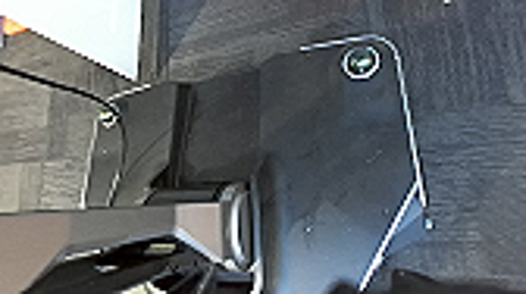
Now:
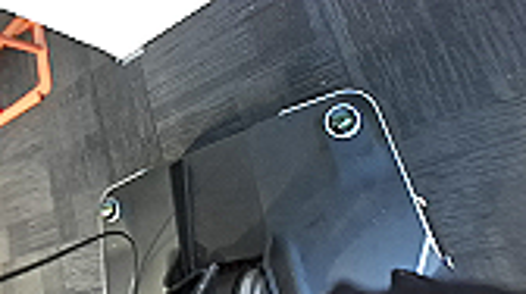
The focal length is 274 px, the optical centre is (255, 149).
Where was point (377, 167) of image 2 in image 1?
[383, 111]
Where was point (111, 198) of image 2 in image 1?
[112, 104]
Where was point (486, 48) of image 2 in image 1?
[512, 50]
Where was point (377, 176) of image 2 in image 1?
[381, 120]
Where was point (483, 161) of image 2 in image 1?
[481, 156]
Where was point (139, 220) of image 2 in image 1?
[135, 130]
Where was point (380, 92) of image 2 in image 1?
hidden
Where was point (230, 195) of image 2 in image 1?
[230, 123]
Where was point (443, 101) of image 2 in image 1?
[456, 93]
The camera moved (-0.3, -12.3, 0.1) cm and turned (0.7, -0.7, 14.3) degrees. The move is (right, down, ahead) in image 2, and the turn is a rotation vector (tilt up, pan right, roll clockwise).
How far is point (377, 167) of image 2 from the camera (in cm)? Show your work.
Match in image 1: (383, 111)
Lens distortion: small
Corrected for the turn = (383, 111) rotated by (-0.7, 0.7, -14.3) degrees = (374, 83)
Parallax in y = 83 - 167 = -84 px
Pixels from centre = 83 - 149 = -66 px
Depth = (focal length * move down - pixels from centre * move ahead) / parallax = (274 * (-12.3) - (-66) * 0.1) / (-84) = (-3370.2 - (-6.6)) / (-84) = -3363.6 / (-84) = 40.0 cm
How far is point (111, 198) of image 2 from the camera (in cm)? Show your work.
Match in image 1: (112, 104)
Lens distortion: small
Corrected for the turn = (112, 104) rotated by (-0.7, 0.7, -14.3) degrees = (110, 144)
Parallax in y = 144 - 198 = -54 px
Pixels from centre = 144 - 149 = -5 px
Depth = (focal length * move down - pixels from centre * move ahead) / parallax = (274 * (-12.3) - (-5) * 0.1) / (-54) = (-3370.2 - (-0.5)) / (-54) = -3369.7 / (-54) = 62.4 cm
